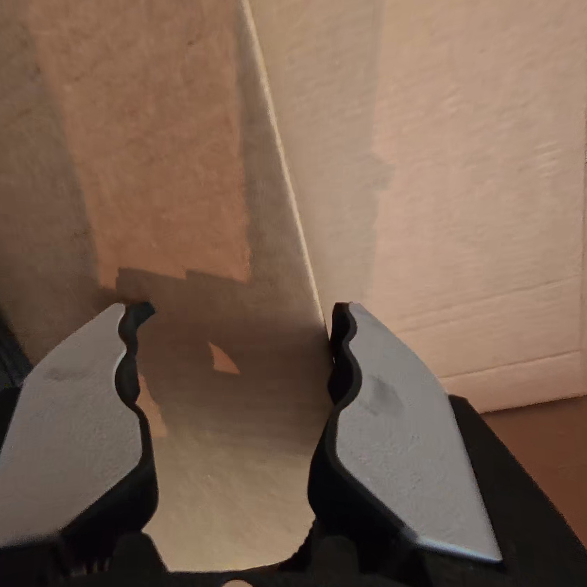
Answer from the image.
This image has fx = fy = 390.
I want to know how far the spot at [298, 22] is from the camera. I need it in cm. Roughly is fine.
28

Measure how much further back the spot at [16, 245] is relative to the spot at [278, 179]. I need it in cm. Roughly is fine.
3

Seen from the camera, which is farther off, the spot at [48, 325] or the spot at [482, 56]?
spot at [482, 56]

